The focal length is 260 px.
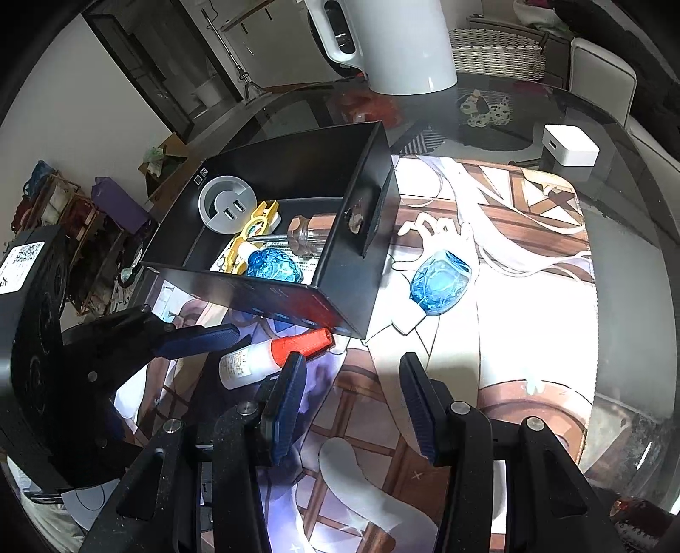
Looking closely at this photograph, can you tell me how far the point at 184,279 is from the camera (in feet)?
0.51

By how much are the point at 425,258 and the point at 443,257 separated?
0.069ft

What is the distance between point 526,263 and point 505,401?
9.1 cm

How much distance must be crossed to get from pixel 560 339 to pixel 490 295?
0.06 metres

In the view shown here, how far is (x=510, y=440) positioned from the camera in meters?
0.06

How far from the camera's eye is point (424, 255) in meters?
0.17

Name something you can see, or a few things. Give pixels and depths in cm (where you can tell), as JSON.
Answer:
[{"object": "printed mat", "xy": [509, 340], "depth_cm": 13.1}, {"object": "round glass table", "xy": [628, 141]}]

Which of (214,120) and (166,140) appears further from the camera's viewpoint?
(214,120)

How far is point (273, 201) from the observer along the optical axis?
0.780ft

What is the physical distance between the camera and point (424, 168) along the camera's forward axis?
0.21 metres

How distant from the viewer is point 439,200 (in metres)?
0.19

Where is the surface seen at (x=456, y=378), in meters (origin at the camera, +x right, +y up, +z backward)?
(0.058, -0.047, -0.133)

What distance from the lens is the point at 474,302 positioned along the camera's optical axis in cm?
14.7

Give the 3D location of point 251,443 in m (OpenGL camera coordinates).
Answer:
(-0.031, -0.046, -0.067)

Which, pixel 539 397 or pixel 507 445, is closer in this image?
pixel 507 445

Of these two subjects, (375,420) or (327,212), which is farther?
(327,212)

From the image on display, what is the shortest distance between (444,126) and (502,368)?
0.25 metres

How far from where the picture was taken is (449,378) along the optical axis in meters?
0.14
